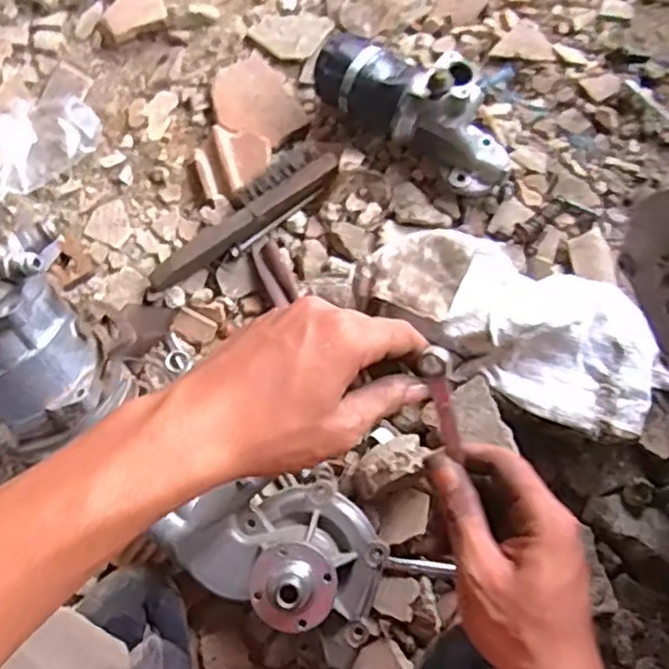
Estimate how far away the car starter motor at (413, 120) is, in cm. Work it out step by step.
Edges: (316, 93), (505, 149)
Actual size ≈ 21.1 cm
Size in the image = sqrt((505 - 316)^2 + (149 - 93)^2) = 197 px
Focal length ≈ 680 px
Distance = focal length * actual size / size in the image = 680 * 21.1 / 197 = 72.8 cm
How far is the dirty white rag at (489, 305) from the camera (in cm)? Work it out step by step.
Edges: (357, 268), (653, 381)
Actual size ≈ 31.7 cm
Size in the image = sqrt((653 - 357)^2 + (381 - 268)^2) = 317 px
Distance = focal length * actual size / size in the image = 680 * 31.7 / 317 = 68.0 cm
